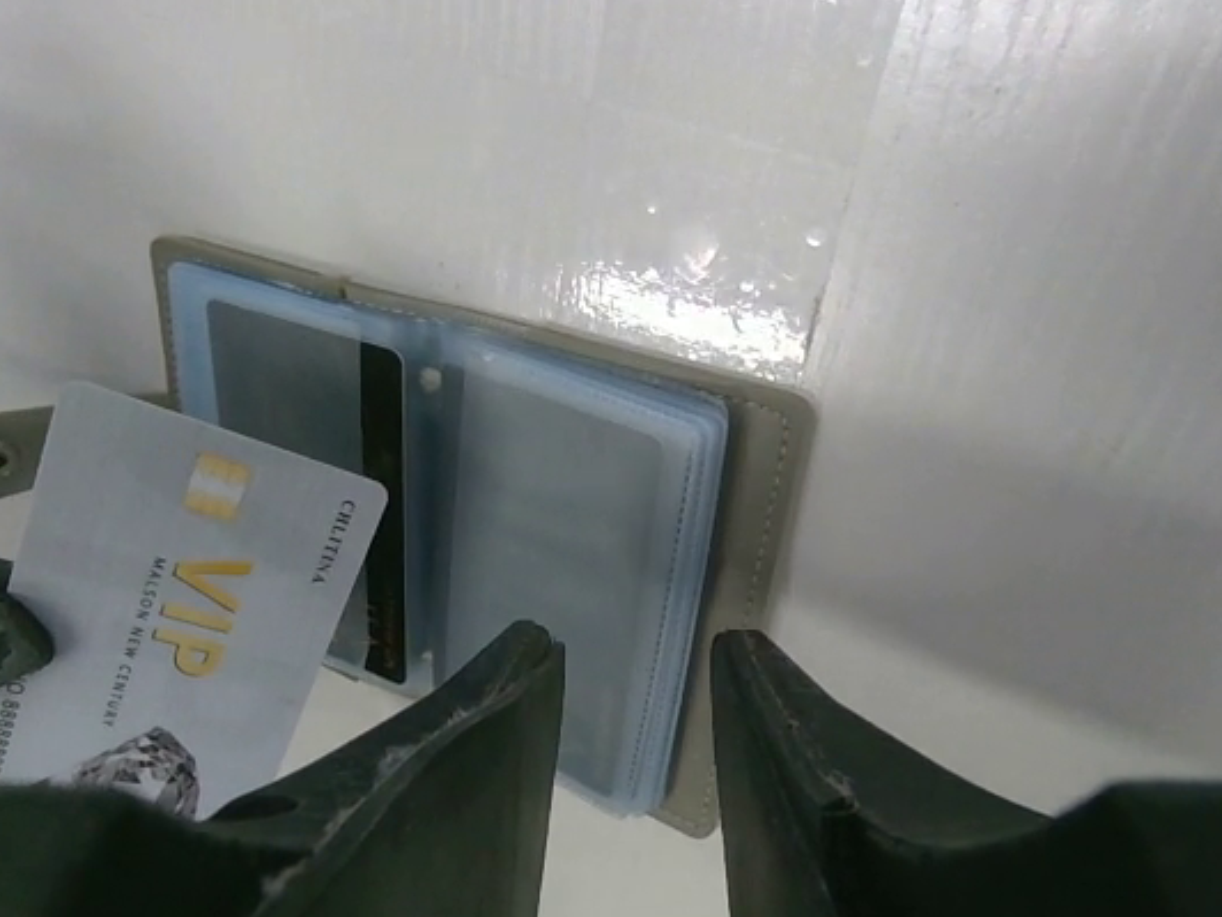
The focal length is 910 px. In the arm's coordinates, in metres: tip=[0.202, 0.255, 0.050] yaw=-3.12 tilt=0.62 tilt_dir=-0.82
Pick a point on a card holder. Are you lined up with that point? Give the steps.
Card holder: at (596, 490)
Spot straight below the gripper: (694, 579)
Offset right in the picture ≈ -0.021 m
Offset up in the picture ≈ 0.014 m
Picture right, in the arm's axes = (cos(yaw), sin(yaw)) = (cos(-3.12), sin(-3.12)) = (-1.000, -0.022)
Picture up, in the arm's axes = (-sin(yaw), cos(yaw)) = (0.022, -1.000)
Move = offset right × picture right + offset up × picture up = -0.021 × (-1.000, -0.022) + 0.014 × (0.022, -1.000) = (0.021, -0.014) m
New position = tip + move = (0.202, 0.255) + (0.021, -0.014) = (0.223, 0.241) m
Length of the move = √(0.021² + (-0.014)²) = 0.025 m
Lined up (within 0.02 m)? 0.025 ≥ 0.02, so no
